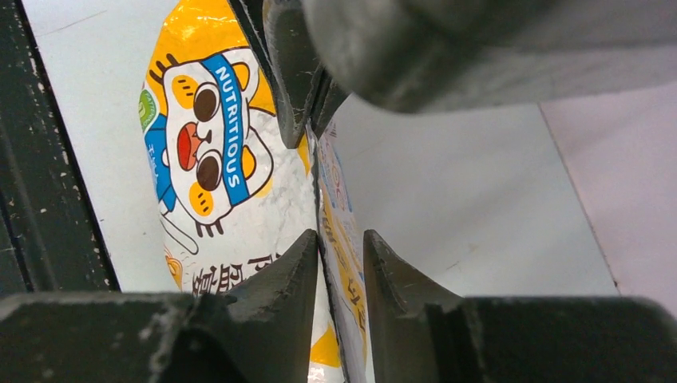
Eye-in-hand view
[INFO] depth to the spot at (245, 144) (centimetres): 20.6
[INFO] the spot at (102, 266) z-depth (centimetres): 34.1
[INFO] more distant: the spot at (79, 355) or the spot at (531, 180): spot at (531, 180)
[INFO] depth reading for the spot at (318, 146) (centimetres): 15.6
